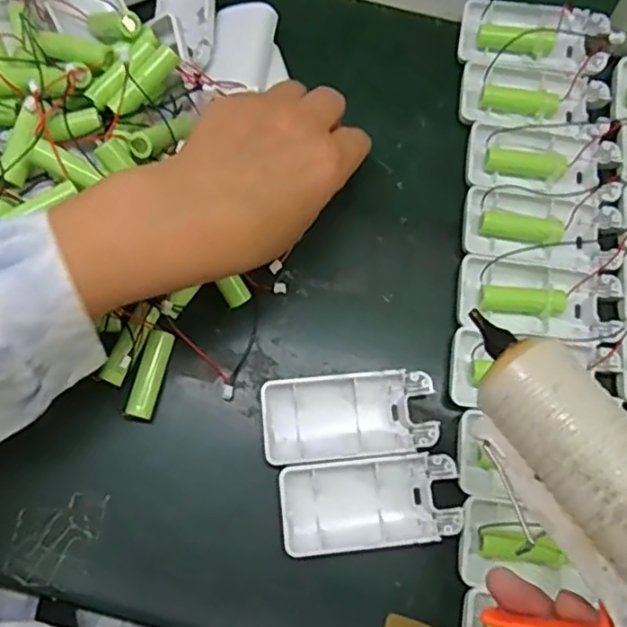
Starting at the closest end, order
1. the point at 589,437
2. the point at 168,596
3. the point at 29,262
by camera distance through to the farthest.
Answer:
the point at 589,437 → the point at 29,262 → the point at 168,596

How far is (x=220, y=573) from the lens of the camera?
0.330 meters

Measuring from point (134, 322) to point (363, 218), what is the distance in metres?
0.151

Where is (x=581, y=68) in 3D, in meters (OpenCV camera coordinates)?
(0.171, -0.157, 0.397)

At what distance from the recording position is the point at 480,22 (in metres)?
0.408

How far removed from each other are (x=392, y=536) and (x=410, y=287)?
0.470ft

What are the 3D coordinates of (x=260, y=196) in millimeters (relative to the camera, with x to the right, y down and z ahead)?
(-24, -55, 288)

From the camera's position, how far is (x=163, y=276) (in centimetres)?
27.7

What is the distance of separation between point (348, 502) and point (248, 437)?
0.066 m

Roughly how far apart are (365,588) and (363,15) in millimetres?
363

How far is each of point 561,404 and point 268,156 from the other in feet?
0.557

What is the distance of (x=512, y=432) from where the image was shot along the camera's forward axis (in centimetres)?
22.9

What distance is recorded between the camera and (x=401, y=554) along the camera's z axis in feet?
1.105

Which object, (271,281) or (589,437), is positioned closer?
(589,437)

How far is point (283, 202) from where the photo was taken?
0.294 metres

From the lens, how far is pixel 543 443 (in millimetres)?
219

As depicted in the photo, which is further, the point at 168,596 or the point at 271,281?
the point at 271,281

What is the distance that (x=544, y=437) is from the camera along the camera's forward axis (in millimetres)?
218

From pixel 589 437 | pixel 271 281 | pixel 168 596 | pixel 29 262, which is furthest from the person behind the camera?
pixel 271 281

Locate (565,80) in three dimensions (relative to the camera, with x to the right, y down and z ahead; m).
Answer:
(0.163, -0.151, 0.401)

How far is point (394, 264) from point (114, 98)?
191 millimetres

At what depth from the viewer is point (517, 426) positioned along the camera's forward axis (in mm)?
226

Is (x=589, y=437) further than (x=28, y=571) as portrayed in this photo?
No
